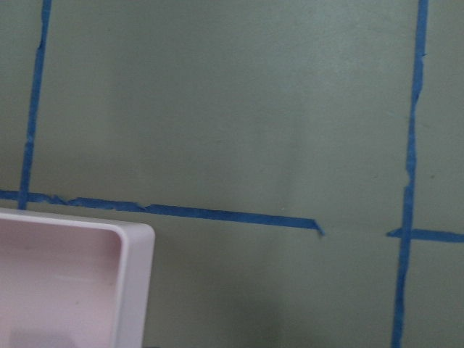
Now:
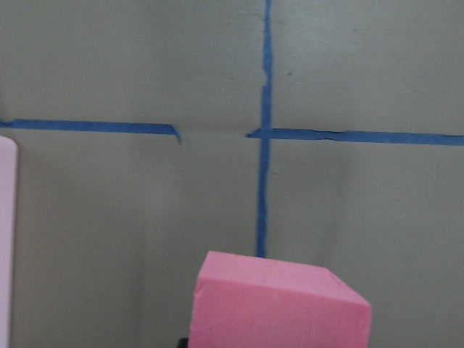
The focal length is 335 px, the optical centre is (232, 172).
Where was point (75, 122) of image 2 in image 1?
[214, 210]
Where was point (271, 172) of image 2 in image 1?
[411, 272]
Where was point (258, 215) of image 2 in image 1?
[397, 313]
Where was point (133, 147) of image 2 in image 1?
[272, 239]
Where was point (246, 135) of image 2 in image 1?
[386, 233]
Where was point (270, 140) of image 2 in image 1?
[411, 240]
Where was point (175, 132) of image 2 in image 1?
[316, 226]
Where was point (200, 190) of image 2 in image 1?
[339, 285]
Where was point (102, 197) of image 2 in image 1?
[240, 286]
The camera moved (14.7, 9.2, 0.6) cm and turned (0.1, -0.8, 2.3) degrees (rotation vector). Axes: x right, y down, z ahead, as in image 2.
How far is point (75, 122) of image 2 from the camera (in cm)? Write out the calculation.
Match in image 1: (214, 210)
Lens distortion: small
Without the rotation = (214, 210) rotated by (-0.1, 0.8, -2.3) degrees = (220, 211)
Disparity in x = 220 - 75 = 145 px
Pixels from centre = 220 - 232 = -12 px
Depth = (focal length * move right - pixels from centre * move ahead) / disparity = (335 * 14.7 - (-12) * 0.6) / 145 = (4924.5 - (-7.2)) / 145 = 4931.7 / 145 = 34.0 cm
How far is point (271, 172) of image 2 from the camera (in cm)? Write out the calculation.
Match in image 1: (411, 272)
Lens distortion: small
Without the rotation = (411, 272) rotated by (-0.1, 0.8, -2.3) degrees = (421, 266)
Disparity in x = 421 - 271 = 150 px
Pixels from centre = 421 - 232 = 189 px
Depth = (focal length * move right - pixels from centre * move ahead) / disparity = (335 * 14.7 - 189 * 0.6) / 150 = (4924.5 - 113.4) / 150 = 4811.1 / 150 = 32.1 cm
